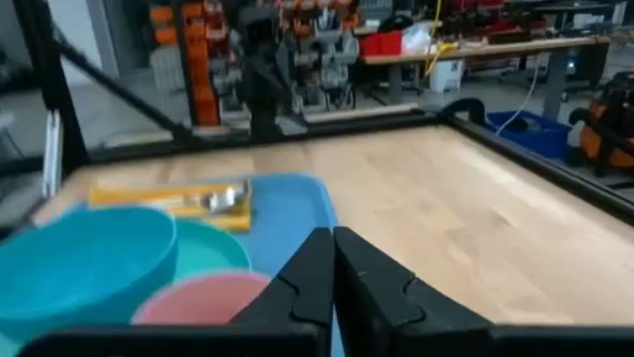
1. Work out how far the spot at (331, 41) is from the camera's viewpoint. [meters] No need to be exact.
2.28 meters.
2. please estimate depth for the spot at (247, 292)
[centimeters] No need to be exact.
22 centimeters.
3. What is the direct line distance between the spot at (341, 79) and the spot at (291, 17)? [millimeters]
451 millimeters.
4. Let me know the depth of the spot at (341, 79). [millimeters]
2362 millimeters.
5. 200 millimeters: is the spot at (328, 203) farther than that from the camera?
Yes.
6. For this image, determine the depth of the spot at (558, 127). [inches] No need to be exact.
107 inches.
